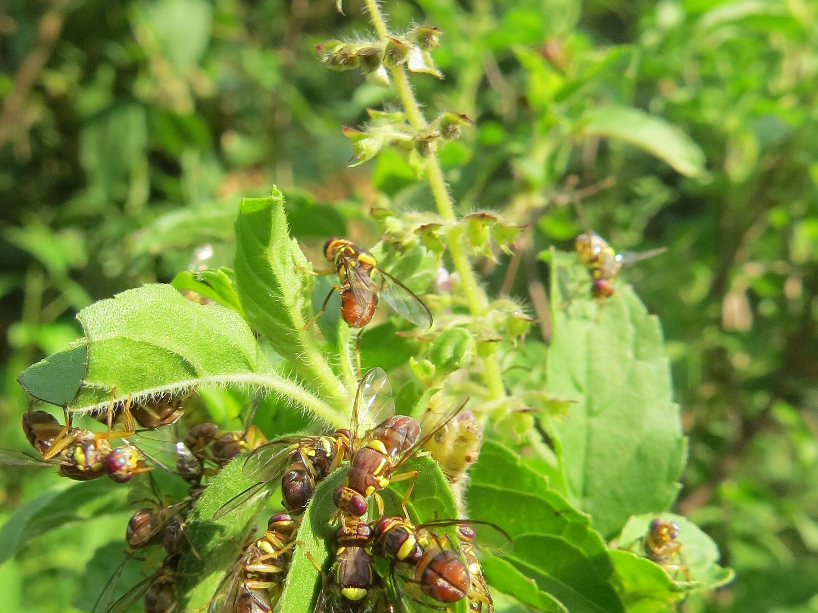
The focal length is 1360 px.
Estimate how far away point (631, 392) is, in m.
0.101
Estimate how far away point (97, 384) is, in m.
0.074
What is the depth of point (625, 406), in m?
0.100
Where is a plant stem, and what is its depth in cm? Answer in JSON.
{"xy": [431, 165], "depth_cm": 8.7}
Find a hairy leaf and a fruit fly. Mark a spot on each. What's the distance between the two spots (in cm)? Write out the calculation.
Hairy leaf: pixel (612, 405), depth ≈ 10.0 cm
Fruit fly: pixel (69, 450), depth ≈ 8.6 cm
Difference in the image plane ≈ 3.8 cm
Depth difference = 10.0 - 8.6 = 1.4 cm
Distance = √(difference in the image plane² + depth difference²) = √(3.8² + 1.4²) = 4.0 cm
